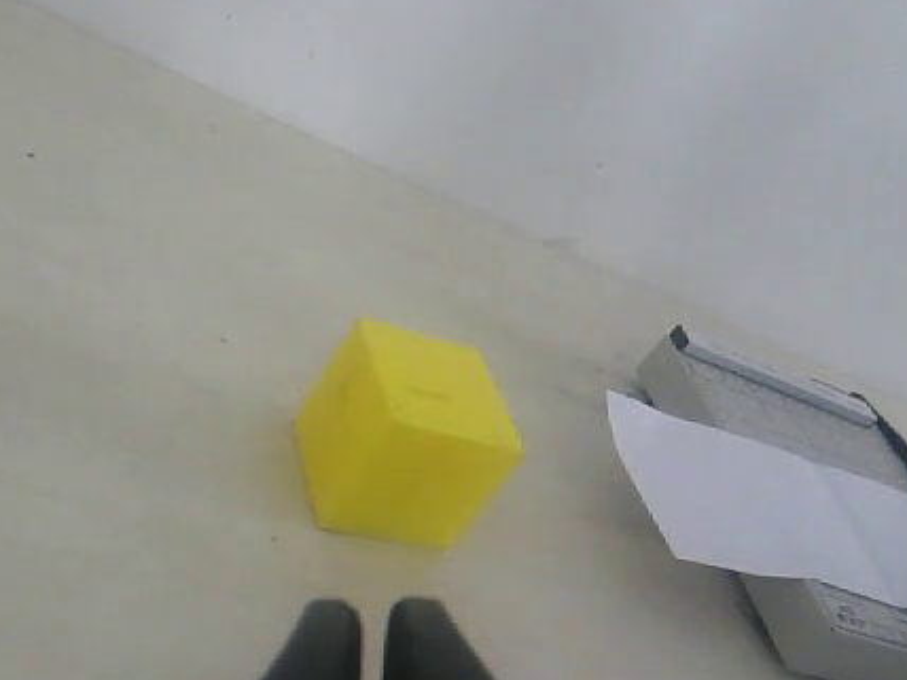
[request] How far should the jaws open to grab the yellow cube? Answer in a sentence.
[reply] It's about 9.1 cm across.
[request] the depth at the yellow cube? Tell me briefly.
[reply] Close to 36.5 cm.
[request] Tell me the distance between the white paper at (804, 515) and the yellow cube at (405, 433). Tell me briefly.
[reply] Somewhere around 27.3 cm.
